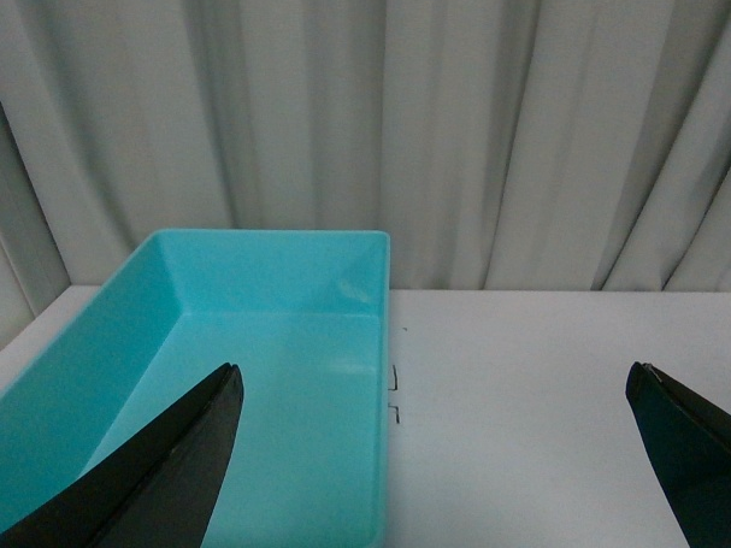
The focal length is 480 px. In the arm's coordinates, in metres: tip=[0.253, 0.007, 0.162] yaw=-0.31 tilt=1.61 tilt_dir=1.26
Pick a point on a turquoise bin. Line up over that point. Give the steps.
Turquoise bin: at (287, 306)
Going straight down, the gripper lands: below the image
Error right in the image ≈ -0.111 m
Error up in the image ≈ 0.366 m
Image right, in the arm's axes = (cos(yaw), sin(yaw)) = (cos(-0.31), sin(-0.31)) = (0.952, -0.305)
Image up, in the arm's axes = (-sin(yaw), cos(yaw)) = (0.305, 0.952)
Move = error right · image right + error up · image up = -0.111 · (0.952, -0.305) + 0.366 · (0.305, 0.952) = (0.006, 0.382) m
Goal = tip + move = (0.253, 0.007) + (0.006, 0.382) = (0.259, 0.389) m
Distance to move = √(0.006² + 0.382²) = 0.382 m
Lined up already (within 0.02 m)? 0.382 ≥ 0.02, so no
